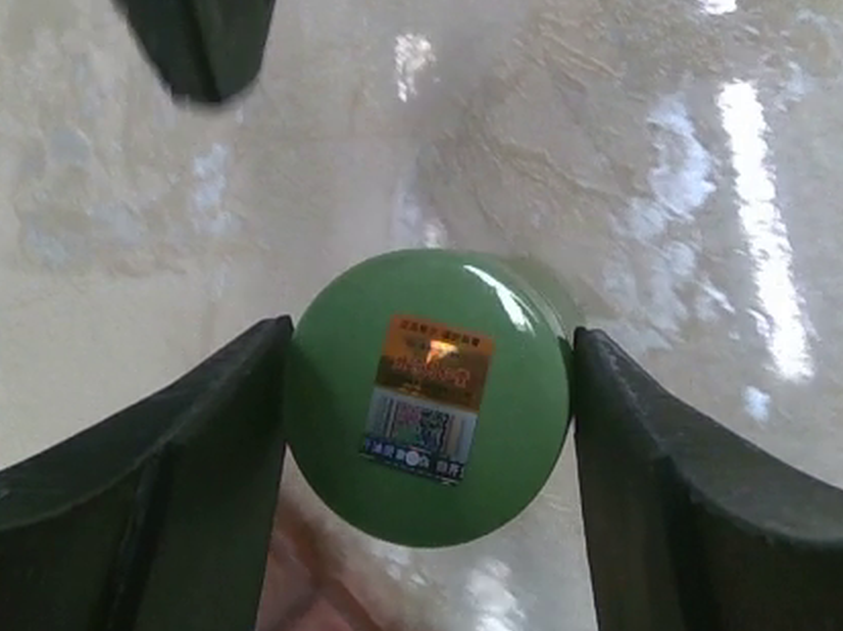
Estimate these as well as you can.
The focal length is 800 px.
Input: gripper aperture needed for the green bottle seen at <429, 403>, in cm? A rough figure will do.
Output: 5 centimetres
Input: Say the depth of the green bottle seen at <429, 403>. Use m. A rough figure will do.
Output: 0.13 metres
